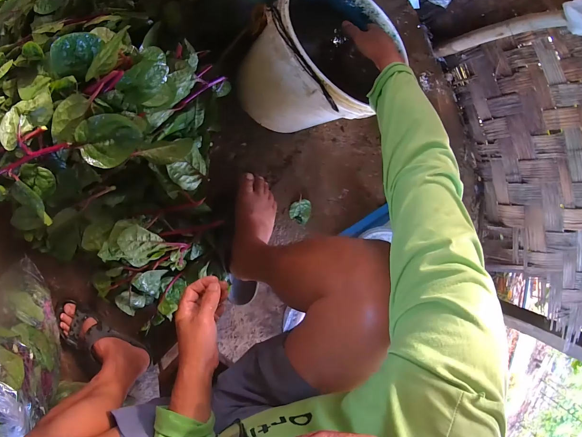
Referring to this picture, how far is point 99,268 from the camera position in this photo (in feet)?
1.771

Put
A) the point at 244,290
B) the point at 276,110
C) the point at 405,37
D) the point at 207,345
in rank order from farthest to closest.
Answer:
the point at 405,37, the point at 244,290, the point at 276,110, the point at 207,345

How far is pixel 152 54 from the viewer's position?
0.377m

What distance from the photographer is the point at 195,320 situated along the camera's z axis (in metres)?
0.374

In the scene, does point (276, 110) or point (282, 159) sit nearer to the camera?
point (276, 110)

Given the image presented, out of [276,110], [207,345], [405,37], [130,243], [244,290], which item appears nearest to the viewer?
[207,345]

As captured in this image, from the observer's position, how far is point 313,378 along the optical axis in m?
0.365

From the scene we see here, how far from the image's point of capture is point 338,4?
544mm

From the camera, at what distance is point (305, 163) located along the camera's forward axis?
782 millimetres

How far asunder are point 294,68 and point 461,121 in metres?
1.183

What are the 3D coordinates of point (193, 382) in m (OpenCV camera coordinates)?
(-0.126, 0.224, 0.339)

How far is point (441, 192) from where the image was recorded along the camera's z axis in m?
0.272

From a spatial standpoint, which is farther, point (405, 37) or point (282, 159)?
point (405, 37)

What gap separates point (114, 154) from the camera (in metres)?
0.369

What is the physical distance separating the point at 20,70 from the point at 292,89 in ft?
1.666

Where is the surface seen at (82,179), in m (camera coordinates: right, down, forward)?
(-0.346, -0.073, 0.399)

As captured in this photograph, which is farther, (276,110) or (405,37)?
(405,37)

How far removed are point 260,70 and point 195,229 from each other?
1.231 feet

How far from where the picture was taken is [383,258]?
32.3 cm

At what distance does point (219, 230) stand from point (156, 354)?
373 mm

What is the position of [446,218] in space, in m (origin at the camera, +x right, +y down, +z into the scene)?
(0.152, -0.002, 0.258)

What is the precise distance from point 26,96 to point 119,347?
1.825 feet

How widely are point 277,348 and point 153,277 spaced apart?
0.350 metres
